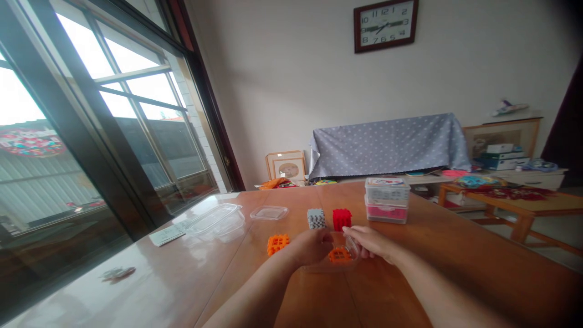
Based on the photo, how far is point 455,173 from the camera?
1.469 meters

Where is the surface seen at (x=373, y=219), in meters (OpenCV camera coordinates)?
(0.289, 0.246, 0.524)

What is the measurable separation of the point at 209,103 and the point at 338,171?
5.232 ft

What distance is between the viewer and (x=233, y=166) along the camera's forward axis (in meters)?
1.709

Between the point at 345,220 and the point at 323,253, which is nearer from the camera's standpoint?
the point at 323,253

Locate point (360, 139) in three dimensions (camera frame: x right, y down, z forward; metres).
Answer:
(0.683, -0.387, 1.464)

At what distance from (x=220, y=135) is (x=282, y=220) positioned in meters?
1.425

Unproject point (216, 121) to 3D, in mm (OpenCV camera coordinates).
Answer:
(-794, -636, 1503)

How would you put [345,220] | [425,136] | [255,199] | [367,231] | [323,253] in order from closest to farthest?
[323,253] < [367,231] < [345,220] < [255,199] < [425,136]

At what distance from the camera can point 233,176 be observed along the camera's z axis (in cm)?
172.4

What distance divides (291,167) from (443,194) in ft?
5.062

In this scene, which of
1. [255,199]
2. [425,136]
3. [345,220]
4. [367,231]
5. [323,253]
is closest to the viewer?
[323,253]

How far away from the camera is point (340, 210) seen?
49.6 centimetres

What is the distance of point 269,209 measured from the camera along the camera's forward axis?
2.295 feet

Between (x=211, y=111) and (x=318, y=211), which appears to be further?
(x=211, y=111)

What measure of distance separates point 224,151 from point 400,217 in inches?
65.15

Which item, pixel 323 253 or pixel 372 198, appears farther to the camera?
pixel 372 198

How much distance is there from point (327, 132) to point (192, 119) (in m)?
1.461

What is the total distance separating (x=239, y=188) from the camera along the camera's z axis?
1.812 metres

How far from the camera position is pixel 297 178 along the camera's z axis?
177.4 centimetres

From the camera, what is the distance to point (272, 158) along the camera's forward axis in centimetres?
184.3

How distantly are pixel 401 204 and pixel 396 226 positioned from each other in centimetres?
11.9

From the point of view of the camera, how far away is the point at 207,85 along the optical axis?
4.574 feet
